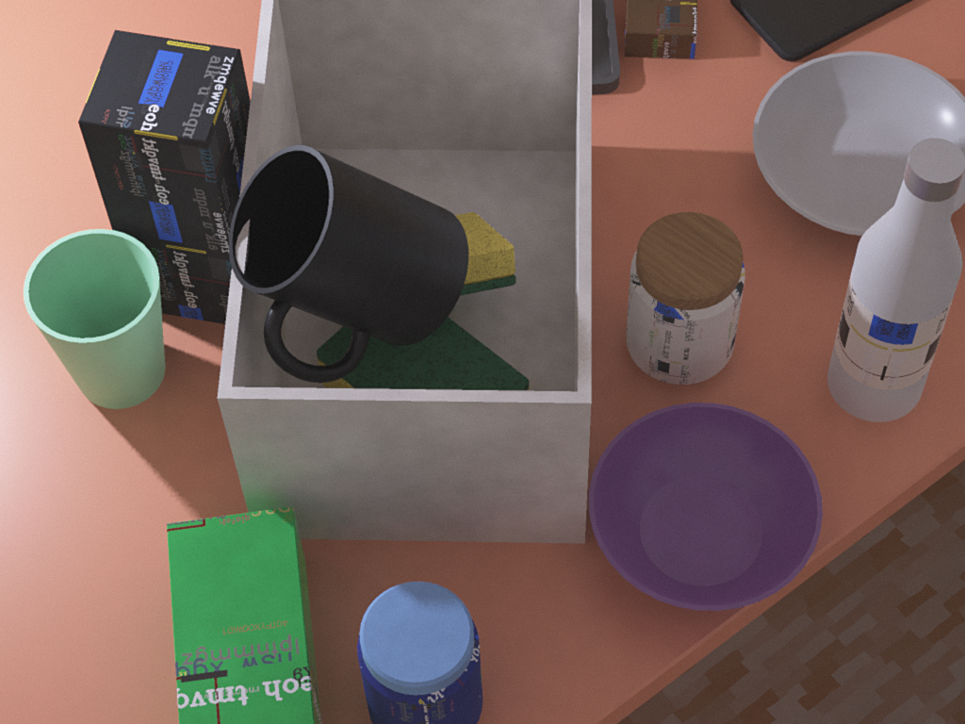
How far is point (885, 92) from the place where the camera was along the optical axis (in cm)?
137.1

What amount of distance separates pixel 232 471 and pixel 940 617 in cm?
95.8

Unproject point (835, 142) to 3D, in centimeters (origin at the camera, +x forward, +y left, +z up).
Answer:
(136.2, -23.9, 14.8)

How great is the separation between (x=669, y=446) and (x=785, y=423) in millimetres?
81

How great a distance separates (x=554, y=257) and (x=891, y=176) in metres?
0.23

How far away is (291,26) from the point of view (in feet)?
4.14

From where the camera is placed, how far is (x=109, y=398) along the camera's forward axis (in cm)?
125.7

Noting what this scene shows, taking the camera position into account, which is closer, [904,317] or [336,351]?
[904,317]

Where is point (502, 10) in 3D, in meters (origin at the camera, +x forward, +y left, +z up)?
(1.245, -0.013, 0.217)

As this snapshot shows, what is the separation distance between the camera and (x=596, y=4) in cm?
143.2

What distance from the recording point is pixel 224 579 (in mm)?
1135

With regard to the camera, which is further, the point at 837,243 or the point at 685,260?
the point at 837,243

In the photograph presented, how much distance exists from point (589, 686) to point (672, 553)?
98mm

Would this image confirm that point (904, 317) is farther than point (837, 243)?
No

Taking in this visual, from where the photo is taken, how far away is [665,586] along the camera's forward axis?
3.892 feet

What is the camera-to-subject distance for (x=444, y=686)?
1.07m

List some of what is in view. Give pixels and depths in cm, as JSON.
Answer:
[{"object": "cup", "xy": [101, 303], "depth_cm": 127.1}, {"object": "mug", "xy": [357, 261], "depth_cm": 109.2}]

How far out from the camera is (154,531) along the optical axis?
1.23 meters
